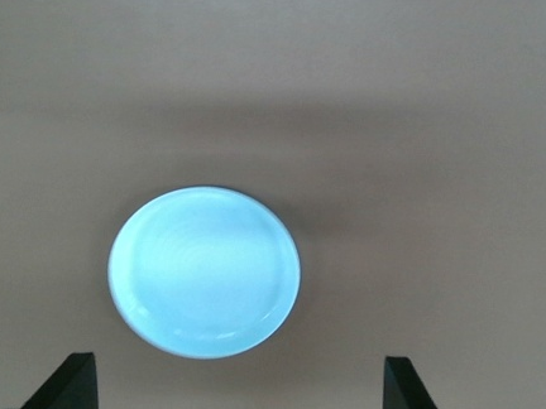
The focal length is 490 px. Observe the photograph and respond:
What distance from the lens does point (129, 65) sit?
0.438 meters

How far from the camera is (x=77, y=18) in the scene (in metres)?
0.425

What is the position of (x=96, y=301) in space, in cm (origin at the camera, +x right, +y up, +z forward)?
(-18.4, -10.1, 51.3)

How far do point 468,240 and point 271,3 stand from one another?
30.4 cm

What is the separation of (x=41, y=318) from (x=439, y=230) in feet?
1.391

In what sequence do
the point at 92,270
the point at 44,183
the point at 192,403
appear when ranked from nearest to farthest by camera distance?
the point at 44,183 → the point at 92,270 → the point at 192,403

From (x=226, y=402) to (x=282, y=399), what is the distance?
0.206 feet

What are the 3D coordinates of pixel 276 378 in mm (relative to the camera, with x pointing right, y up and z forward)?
(4, -193, 548)

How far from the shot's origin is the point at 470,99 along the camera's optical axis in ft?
1.489

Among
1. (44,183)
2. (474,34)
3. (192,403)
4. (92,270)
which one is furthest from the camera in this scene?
(192,403)

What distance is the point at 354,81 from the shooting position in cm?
44.7

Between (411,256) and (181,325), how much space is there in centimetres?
25.1

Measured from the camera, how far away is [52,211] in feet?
1.576

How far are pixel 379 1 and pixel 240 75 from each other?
13.9 centimetres

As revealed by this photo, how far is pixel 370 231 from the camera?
0.494 metres

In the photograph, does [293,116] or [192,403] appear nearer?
[293,116]

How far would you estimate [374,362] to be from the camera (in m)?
0.544

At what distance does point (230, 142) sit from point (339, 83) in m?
0.115

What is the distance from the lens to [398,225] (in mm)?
493

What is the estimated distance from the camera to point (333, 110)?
45.5cm

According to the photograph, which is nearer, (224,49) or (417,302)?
(224,49)

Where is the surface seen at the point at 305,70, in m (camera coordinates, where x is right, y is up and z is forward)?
(0.029, 0.123, 0.443)
